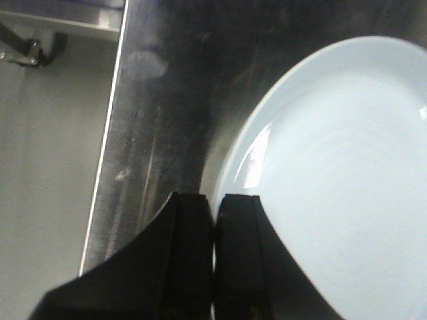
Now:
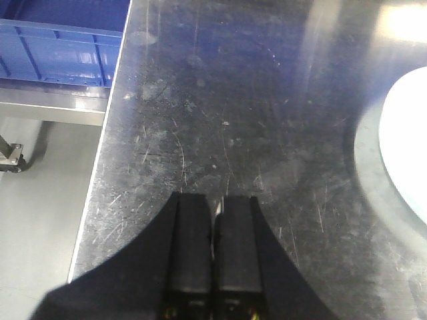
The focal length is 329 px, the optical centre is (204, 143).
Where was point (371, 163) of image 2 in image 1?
out of view
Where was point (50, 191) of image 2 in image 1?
[74, 90]
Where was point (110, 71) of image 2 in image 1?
out of view
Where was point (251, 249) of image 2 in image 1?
on the gripper
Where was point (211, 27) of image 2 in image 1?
[253, 42]
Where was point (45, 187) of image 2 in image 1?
[68, 86]
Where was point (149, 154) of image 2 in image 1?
hidden
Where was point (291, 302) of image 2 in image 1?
on the gripper
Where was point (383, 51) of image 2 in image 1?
out of view
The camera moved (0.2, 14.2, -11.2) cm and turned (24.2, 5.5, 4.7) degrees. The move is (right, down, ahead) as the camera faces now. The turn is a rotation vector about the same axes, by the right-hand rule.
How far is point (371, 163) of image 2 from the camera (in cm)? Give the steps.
Same point in image 1: out of view, so can't triangulate
Depth ≈ 27.2 cm
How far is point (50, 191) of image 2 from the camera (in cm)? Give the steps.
Same point in image 1: (74, 90)
Lens distortion: small
With the camera's turn undone = (74, 90) rotated by (-24.2, -5.5, -4.7) degrees = (33, 246)
Disparity in y = 246 − 191 = 55 px
Pixels from centre = 246 − 143 = 103 px
Depth = (focal length × move down − pixels from centre × move ahead) / disparity = (329 × 14.2 − 103 × (-11.2)) / 55 = (4671.8 − (-1153.6)) / 55 = 5825.4 / 55 = 105.9 cm
